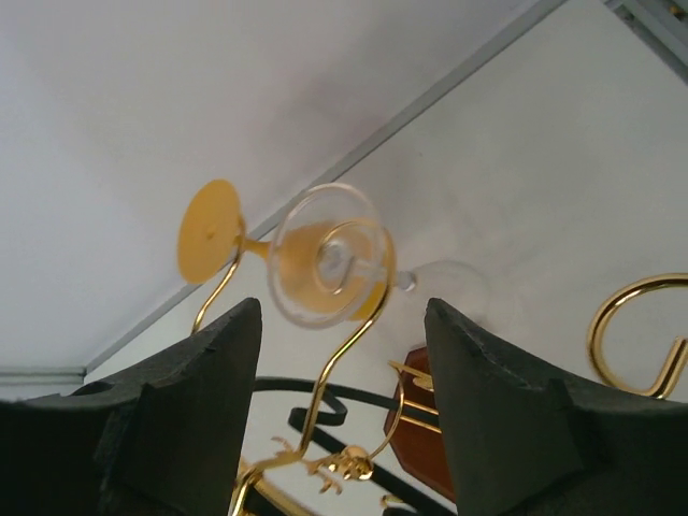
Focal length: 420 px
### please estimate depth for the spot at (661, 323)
34 cm

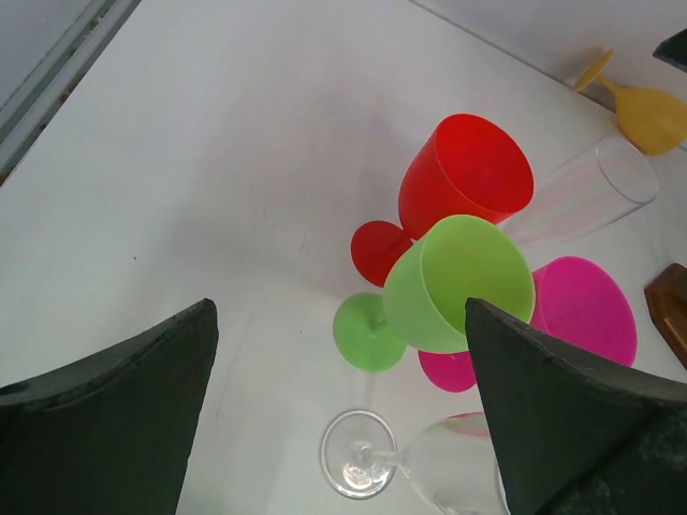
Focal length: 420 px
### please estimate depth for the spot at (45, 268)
32 cm

